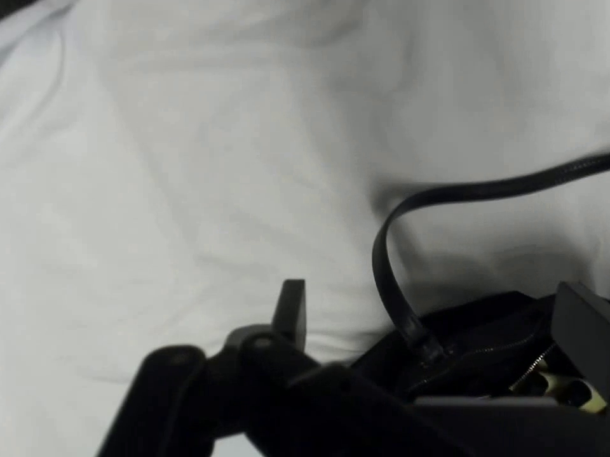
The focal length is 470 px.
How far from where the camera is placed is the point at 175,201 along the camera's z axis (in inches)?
15.56

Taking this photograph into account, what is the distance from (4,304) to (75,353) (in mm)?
76

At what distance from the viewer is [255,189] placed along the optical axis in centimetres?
38.4

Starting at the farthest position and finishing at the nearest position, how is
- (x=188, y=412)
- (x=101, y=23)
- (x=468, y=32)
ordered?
(x=101, y=23), (x=468, y=32), (x=188, y=412)

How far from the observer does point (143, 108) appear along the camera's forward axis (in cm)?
37.1

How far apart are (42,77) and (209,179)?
0.464ft

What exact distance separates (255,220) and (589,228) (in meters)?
0.274

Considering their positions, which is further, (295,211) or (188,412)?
(295,211)

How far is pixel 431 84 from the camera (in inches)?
13.40

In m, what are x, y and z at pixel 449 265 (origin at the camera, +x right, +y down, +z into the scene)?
(0.122, 0.031, 0.385)

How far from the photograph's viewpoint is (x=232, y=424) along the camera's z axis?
0.116m

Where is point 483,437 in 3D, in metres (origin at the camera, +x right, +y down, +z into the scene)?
(0.033, 0.039, 0.084)

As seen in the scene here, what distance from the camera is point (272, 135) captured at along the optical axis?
36.7cm

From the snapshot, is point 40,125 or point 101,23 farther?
point 40,125

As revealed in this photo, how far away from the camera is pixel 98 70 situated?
0.364 m

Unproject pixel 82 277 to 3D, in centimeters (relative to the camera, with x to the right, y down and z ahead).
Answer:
(-19.6, 4.4, 43.0)

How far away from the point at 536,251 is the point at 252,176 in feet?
0.793

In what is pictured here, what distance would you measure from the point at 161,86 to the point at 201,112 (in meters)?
0.034

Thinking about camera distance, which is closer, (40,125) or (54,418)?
(40,125)

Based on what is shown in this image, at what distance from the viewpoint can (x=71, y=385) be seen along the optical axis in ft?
1.554

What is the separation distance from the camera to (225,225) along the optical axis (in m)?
0.397

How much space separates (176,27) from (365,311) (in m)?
0.270

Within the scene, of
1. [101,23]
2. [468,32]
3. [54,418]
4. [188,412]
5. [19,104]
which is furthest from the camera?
[54,418]
